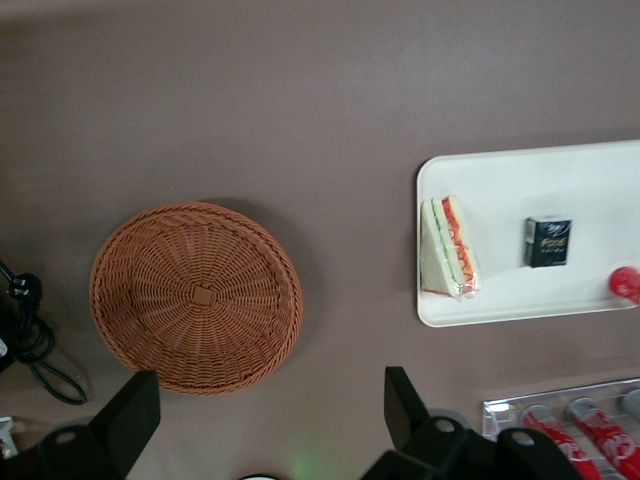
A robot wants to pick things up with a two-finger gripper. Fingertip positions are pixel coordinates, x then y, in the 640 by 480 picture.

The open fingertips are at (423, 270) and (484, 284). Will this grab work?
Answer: Yes

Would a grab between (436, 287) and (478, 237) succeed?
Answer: No

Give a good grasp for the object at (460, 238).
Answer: [[437, 298], [484, 273]]

